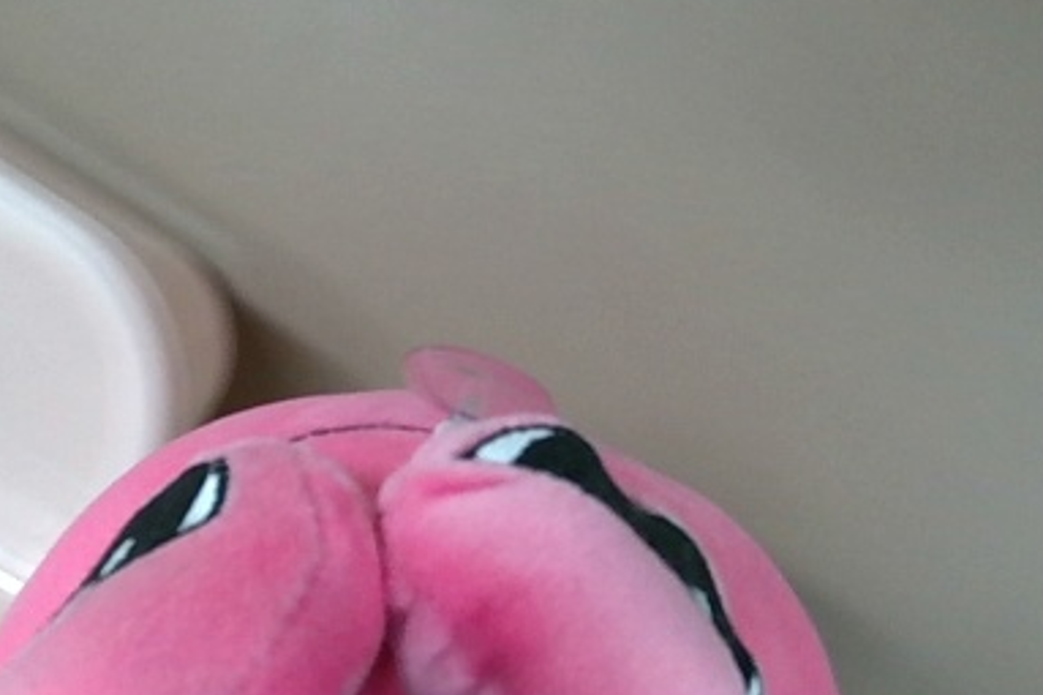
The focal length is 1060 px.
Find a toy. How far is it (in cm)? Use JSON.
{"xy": [379, 579], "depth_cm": 13.3}
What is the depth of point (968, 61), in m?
0.390
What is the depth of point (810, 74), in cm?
39.8
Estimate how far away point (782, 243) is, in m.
0.413
